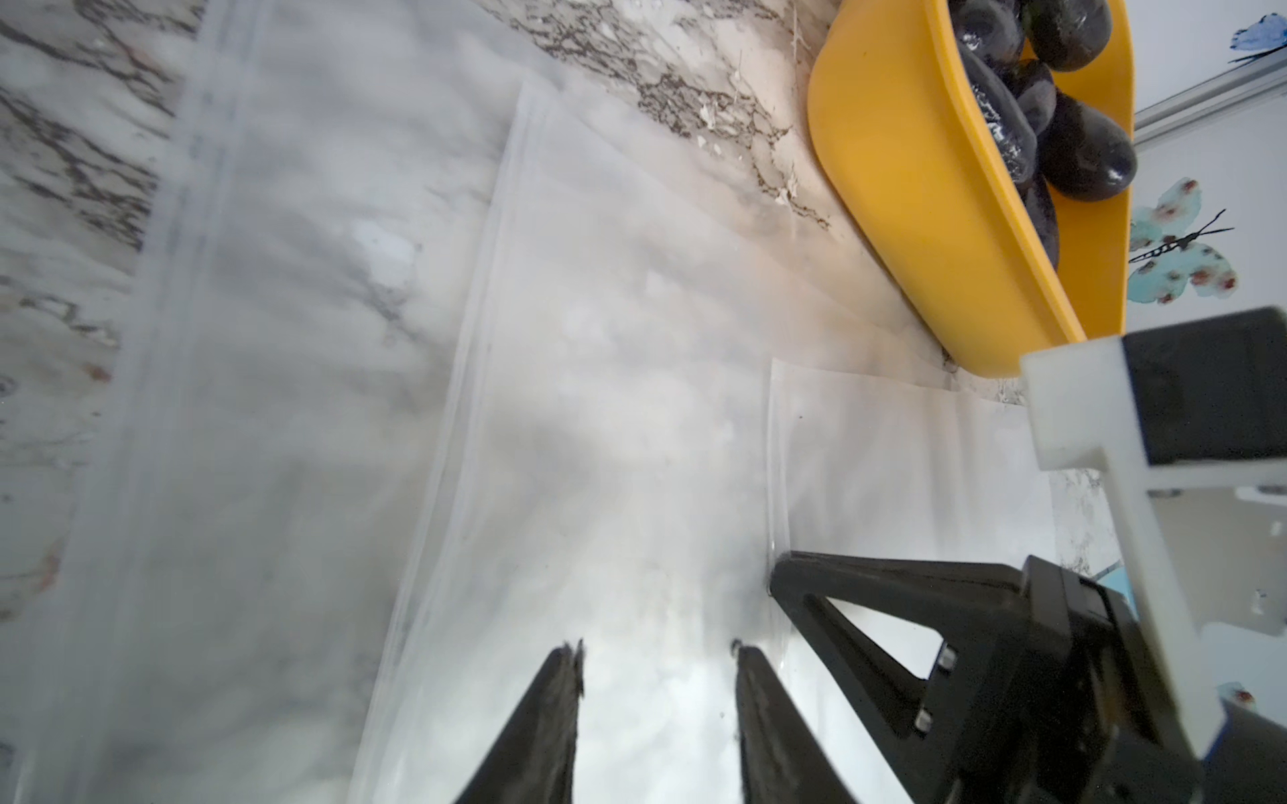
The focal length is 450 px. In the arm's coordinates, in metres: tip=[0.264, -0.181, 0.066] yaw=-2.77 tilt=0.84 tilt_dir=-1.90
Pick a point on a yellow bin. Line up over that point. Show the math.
Yellow bin: at (909, 157)
Spot straight below the gripper: (550, 608)
Gap right in the image ≈ 0.136 m
Gap up in the image ≈ 0.164 m
Image right, in the arm's axes = (cos(yaw), sin(yaw)) = (cos(-2.77), sin(-2.77)) = (-0.932, -0.363)
Image up, in the arm's axes = (-sin(yaw), cos(yaw)) = (0.363, -0.932)
Move = gap right × image right + gap up × image up = 0.136 × (-0.932, -0.363) + 0.164 × (0.363, -0.932) = (-0.067, -0.202) m
Goal = tip + move = (0.264, -0.181) + (-0.067, -0.202) = (0.197, -0.383) m
Length of the move = √((-0.067)² + (-0.202)²) = 0.213 m
Lined up before the move (within 0.02 m)? 0.213 ≥ 0.02, so no
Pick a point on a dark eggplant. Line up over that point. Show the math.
Dark eggplant: at (1088, 149)
Spot straight below the gripper: (550, 608)
Gap right in the image ≈ 0.346 m
Gap up in the image ≈ 0.244 m
Image right, in the arm's axes = (cos(yaw), sin(yaw)) = (cos(-2.77), sin(-2.77)) = (-0.932, -0.363)
Image up, in the arm's axes = (-sin(yaw), cos(yaw)) = (0.363, -0.932)
Move = gap right × image right + gap up × image up = 0.346 × (-0.932, -0.363) + 0.244 × (0.363, -0.932) = (-0.234, -0.353) m
Goal = tip + move = (0.264, -0.181) + (-0.234, -0.353) = (0.030, -0.534) m
Length of the move = √((-0.234)² + (-0.353)²) = 0.424 m
Lined up before the move (within 0.02 m)? 0.424 ≥ 0.02, so no
